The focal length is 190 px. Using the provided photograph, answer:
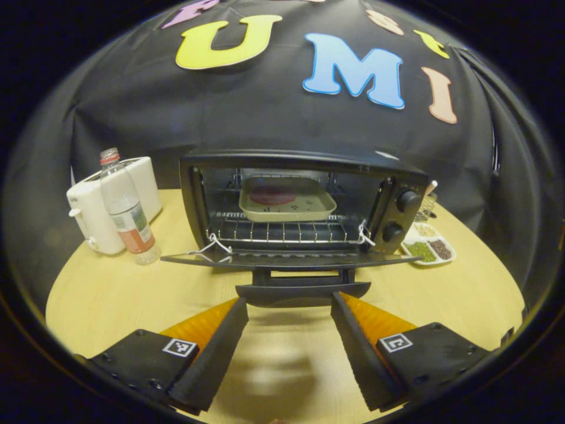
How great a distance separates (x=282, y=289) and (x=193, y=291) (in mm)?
174

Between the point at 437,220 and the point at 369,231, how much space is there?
0.39 meters

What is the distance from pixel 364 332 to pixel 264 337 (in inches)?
6.01

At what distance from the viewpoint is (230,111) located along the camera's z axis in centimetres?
44.4

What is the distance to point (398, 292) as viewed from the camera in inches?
9.24

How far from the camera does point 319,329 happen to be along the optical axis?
189 millimetres

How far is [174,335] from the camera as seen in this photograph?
73 millimetres

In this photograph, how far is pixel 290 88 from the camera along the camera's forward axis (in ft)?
1.37

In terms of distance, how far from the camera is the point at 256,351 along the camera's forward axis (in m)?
0.16

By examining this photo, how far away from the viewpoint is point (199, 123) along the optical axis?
45.4cm

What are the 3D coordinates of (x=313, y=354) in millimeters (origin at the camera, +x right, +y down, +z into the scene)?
(36, 188, 157)

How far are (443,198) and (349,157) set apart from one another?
2.134 feet

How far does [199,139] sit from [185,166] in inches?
14.34

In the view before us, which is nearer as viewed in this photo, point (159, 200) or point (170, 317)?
point (170, 317)

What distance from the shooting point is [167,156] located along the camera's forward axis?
1.620ft

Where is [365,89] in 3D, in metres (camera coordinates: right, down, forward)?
(0.253, -0.424, 0.417)

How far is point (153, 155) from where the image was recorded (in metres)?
0.48

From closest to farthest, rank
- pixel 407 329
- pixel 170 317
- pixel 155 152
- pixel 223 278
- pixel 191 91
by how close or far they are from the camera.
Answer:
pixel 407 329, pixel 170 317, pixel 223 278, pixel 191 91, pixel 155 152

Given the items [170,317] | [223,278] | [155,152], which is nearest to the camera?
[170,317]

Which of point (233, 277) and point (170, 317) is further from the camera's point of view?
point (233, 277)

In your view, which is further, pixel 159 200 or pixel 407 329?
pixel 159 200

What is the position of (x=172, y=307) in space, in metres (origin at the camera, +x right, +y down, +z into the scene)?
(-0.157, 0.154, 0.202)

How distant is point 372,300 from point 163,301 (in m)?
0.31
